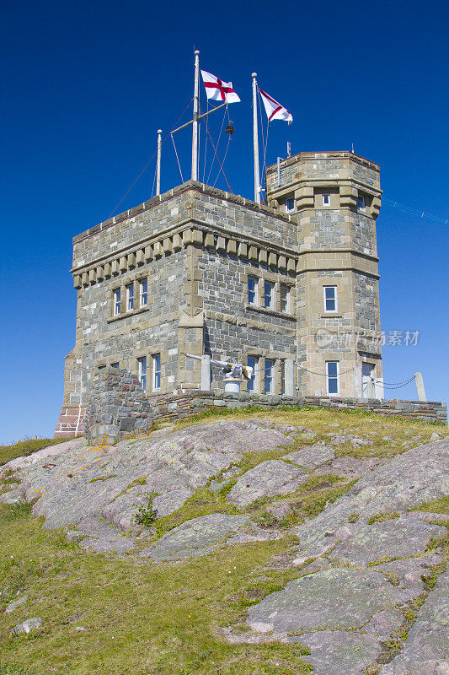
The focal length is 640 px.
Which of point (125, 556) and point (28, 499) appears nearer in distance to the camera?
point (125, 556)

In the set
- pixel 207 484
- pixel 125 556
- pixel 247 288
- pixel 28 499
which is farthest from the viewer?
pixel 247 288

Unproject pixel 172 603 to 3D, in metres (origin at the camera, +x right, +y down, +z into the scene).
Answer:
(-0.71, 3.59, 8.62)

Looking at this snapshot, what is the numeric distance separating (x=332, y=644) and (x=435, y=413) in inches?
772

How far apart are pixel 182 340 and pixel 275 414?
6.07 metres

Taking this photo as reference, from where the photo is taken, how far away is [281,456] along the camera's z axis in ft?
49.3

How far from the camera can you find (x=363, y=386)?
2877cm

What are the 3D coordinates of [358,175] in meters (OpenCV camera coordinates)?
(6.53, -7.91, 31.09)

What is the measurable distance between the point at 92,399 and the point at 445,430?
38.2ft

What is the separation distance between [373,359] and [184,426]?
13216 mm

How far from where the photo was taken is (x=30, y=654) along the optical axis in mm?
7914

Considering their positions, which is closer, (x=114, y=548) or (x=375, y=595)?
(x=375, y=595)

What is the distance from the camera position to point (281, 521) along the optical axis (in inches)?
446

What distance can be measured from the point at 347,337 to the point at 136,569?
66.5ft

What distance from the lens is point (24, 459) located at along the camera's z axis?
74.3 feet

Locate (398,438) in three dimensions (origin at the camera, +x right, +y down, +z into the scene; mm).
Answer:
(4382, 2530, 16016)

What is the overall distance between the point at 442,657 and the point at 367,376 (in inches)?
921

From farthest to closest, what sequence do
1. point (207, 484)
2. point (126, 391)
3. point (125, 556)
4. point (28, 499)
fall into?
point (126, 391) → point (28, 499) → point (207, 484) → point (125, 556)

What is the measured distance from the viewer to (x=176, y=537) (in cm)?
1167

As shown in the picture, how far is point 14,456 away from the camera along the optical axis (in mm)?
24406

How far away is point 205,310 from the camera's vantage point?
2598cm

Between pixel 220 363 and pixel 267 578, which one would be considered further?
pixel 220 363

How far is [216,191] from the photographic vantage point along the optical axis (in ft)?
89.6
